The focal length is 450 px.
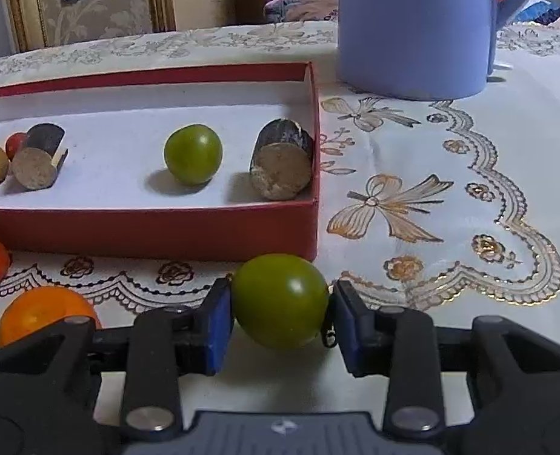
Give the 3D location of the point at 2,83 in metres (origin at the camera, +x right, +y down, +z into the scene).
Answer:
(-0.375, -0.184, 0.502)

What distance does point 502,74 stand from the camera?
0.415 metres

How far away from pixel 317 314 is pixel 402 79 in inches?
11.44

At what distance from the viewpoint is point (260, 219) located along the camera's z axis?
194mm

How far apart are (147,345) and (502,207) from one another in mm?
216

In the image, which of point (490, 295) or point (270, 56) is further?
point (270, 56)

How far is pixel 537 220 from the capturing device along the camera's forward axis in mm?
222

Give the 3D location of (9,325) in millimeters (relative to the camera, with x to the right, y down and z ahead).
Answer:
(-100, 39, 145)

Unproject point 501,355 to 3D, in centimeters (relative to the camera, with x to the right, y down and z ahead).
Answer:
(4.0, 2.5, 7.4)

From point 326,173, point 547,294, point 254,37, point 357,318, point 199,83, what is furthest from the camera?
point 254,37

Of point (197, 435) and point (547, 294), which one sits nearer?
point (197, 435)

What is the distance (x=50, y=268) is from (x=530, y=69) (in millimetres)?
491

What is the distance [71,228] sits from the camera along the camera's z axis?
0.203m

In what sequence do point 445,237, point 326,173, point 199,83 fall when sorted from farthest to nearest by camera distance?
point 199,83
point 326,173
point 445,237

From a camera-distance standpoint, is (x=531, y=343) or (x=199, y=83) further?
(x=199, y=83)

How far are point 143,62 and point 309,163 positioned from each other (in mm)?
350

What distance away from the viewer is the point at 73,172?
28.9cm

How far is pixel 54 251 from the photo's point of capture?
22.0cm

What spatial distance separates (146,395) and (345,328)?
0.059 metres

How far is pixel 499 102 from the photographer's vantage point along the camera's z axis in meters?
0.354

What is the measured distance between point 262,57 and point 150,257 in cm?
33.6

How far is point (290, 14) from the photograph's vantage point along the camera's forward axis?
3.493 ft

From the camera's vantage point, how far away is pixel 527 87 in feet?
1.253
